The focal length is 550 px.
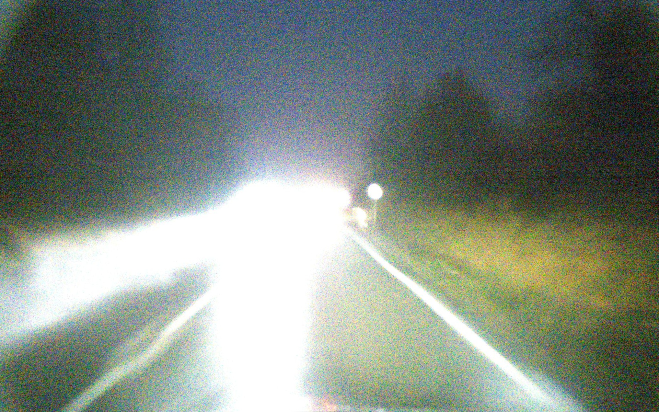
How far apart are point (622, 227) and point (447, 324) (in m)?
6.40

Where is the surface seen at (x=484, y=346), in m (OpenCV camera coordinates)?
(1.71, 1.56, 6.31)

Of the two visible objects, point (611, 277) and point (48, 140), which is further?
point (48, 140)

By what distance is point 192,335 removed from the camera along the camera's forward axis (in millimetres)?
6426

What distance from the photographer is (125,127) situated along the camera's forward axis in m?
32.8

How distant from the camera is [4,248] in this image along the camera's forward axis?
594 centimetres

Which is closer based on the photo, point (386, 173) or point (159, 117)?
point (386, 173)

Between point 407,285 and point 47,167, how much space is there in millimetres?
17541

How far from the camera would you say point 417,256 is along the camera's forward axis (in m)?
17.4

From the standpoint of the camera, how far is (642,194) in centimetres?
1235

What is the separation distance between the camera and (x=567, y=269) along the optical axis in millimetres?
11338

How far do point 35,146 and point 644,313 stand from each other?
813 inches

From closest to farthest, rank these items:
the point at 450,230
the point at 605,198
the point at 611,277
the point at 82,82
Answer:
1. the point at 611,277
2. the point at 605,198
3. the point at 450,230
4. the point at 82,82

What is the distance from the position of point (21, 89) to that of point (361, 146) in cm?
1928

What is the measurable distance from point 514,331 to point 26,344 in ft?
19.2

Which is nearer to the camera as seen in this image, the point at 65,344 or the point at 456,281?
the point at 65,344

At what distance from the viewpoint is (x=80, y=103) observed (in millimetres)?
28269

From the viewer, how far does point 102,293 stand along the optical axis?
9.33 metres

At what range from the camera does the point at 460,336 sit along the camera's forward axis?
6.80 m

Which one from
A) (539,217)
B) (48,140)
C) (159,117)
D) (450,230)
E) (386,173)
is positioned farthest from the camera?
(159,117)

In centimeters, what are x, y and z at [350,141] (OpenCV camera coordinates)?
(101, -378, 3611)

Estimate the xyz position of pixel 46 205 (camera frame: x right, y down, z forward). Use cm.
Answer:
(-1129, 12, 2168)

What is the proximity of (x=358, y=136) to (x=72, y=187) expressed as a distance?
17454mm
